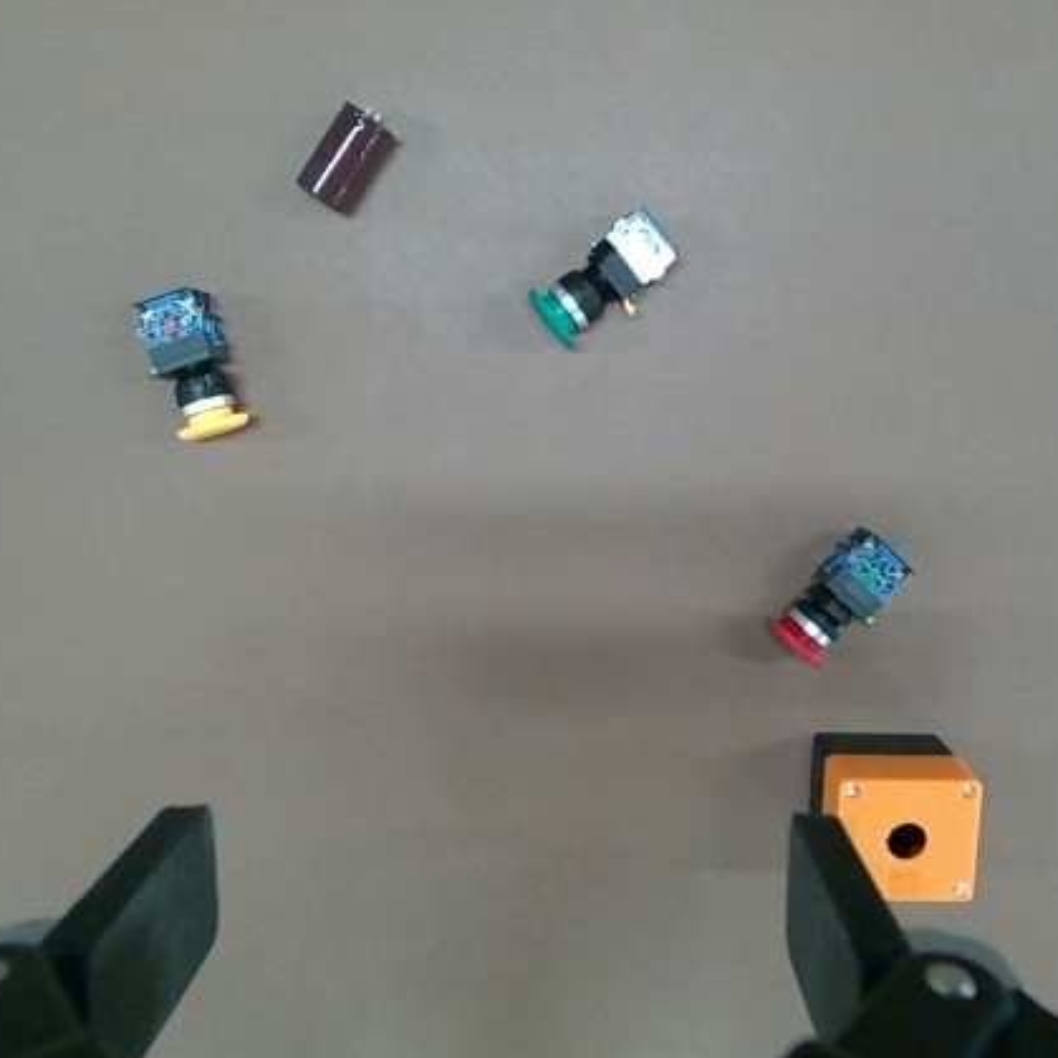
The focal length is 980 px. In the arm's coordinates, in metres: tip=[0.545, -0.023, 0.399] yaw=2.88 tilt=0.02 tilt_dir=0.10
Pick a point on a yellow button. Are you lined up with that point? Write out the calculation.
Yellow button: at (183, 364)
Going straight down, the gripper lands at: (561, 497)
Gap right in the image: about -0.202 m
Gap up in the image: about 0.078 m
Image right, in the arm's axes = (cos(yaw), sin(yaw)) = (cos(2.88), sin(2.88)) = (-0.966, 0.259)
Image up, in the arm's axes = (-sin(yaw), cos(yaw)) = (-0.259, -0.966)
Move = gap right * image right + gap up * image up = -0.202 * (-0.966, 0.259) + 0.078 * (-0.259, -0.966) = (0.175, -0.128) m
Target = tip + move = (0.545, -0.023) + (0.175, -0.128) = (0.720, -0.151) m
Distance to move = sqrt(0.175^2 + (-0.128)^2) = 0.217 m
Lined up (within 0.02 m)? 0.217 >= 0.02, so no
